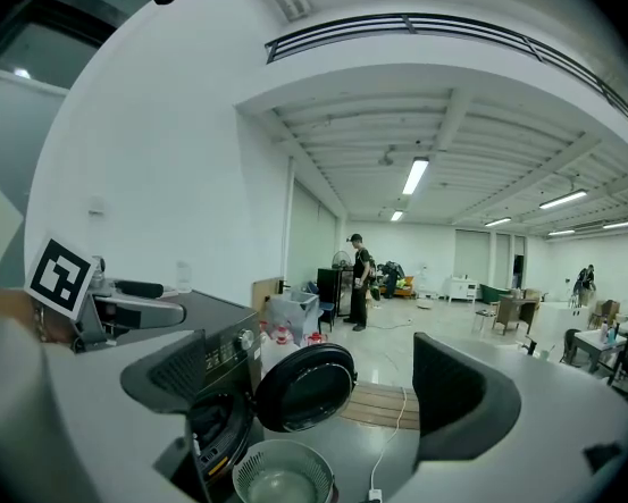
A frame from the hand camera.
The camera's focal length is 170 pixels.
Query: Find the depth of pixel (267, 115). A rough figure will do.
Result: 1.5 m
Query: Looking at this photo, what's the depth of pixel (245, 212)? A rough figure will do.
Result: 1.6 m
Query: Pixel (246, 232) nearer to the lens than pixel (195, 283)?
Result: no
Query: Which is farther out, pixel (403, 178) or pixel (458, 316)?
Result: pixel (458, 316)
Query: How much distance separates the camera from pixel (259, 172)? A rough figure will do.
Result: 1.7 m
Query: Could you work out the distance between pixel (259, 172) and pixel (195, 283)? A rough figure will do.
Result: 1.3 m
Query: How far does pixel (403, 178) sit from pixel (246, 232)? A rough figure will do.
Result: 3.0 m
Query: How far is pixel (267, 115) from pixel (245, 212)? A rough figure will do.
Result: 1.1 m
